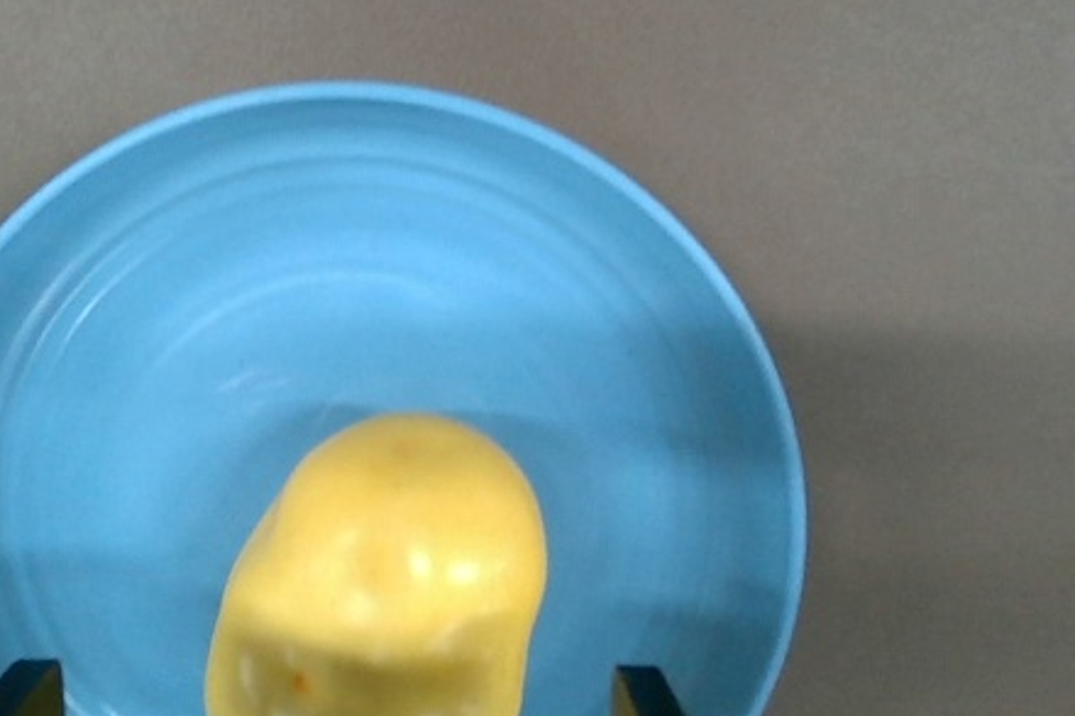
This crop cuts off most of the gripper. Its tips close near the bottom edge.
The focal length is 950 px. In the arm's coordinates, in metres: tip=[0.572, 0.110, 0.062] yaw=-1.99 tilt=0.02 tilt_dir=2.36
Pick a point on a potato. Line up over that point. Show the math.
Potato: pixel (382, 624)
Going straight down, the gripper lands at: (352, 643)
Offset right in the picture ≈ 0.006 m
Offset up in the picture ≈ 0.004 m
Picture right, in the arm's axes = (cos(yaw), sin(yaw)) = (cos(-1.99), sin(-1.99)) = (-0.407, -0.913)
Picture up, in the arm's axes = (-sin(yaw), cos(yaw)) = (0.913, -0.407)
Move = offset right × picture right + offset up × picture up = 0.006 × (-0.407, -0.913) + 0.004 × (0.913, -0.407) = (0.001, -0.007) m
New position = tip + move = (0.572, 0.110) + (0.001, -0.007) = (0.573, 0.103) m
Length of the move = √(0.001² + (-0.007)²) = 0.007 m
Already lined up (within 0.02 m)? 0.007 < 0.02, so yes
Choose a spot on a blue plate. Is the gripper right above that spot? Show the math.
Blue plate: pixel (111, 389)
Going straight down, the gripper lands at: (352, 643)
Offset right in the picture ≈ -0.057 m
Offset up in the picture ≈ 0.042 m
Picture right, in the arm's axes = (cos(yaw), sin(yaw)) = (cos(-1.99), sin(-1.99)) = (-0.407, -0.913)
Picture up, in the arm's axes = (-sin(yaw), cos(yaw)) = (0.913, -0.407)
Move = offset right × picture right + offset up × picture up = -0.057 × (-0.407, -0.913) + 0.042 × (0.913, -0.407) = (0.062, 0.035) m
New position = tip + move = (0.572, 0.110) + (0.062, 0.035) = (0.634, 0.145) m
Length of the move = √(0.062² + 0.035²) = 0.071 m
Lined up (within 0.02 m)? 0.071 ≥ 0.02, so no
